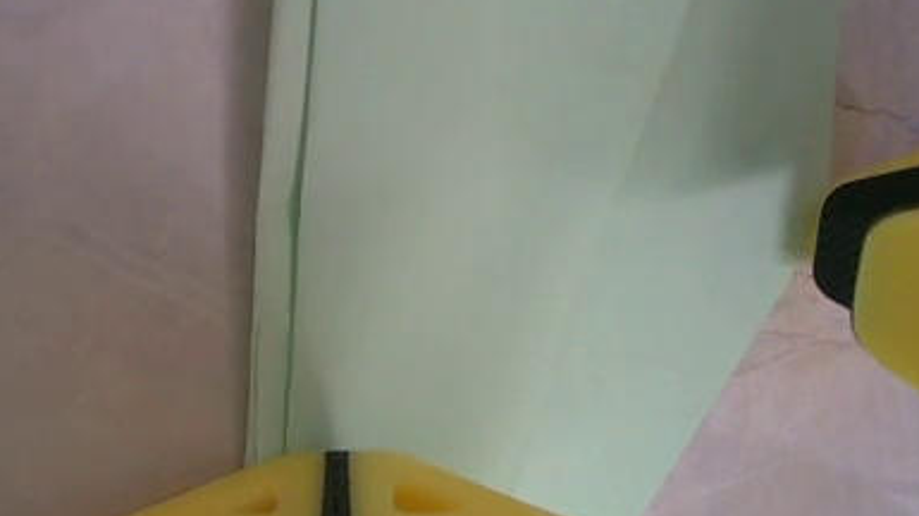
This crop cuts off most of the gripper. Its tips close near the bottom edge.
Quick one: fingertip distance to the paper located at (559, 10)? Roughly is fine. -> The paper sits 2 inches from the gripper's fingertips.
